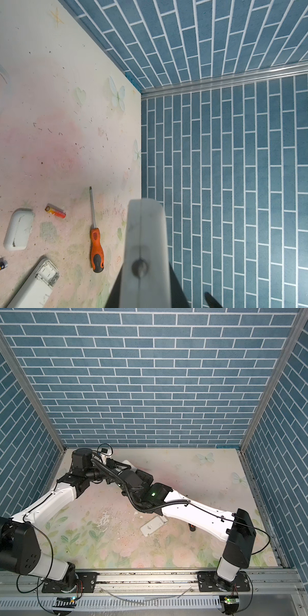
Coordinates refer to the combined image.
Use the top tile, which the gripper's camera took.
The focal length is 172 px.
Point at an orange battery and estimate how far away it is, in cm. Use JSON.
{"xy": [54, 211], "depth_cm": 32.5}
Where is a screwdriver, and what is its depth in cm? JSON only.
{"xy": [96, 240], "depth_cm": 43.2}
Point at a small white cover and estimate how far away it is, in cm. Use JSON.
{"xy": [18, 229], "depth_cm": 26.3}
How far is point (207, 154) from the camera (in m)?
0.735
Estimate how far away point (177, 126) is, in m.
0.783
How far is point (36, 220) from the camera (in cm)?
30.3
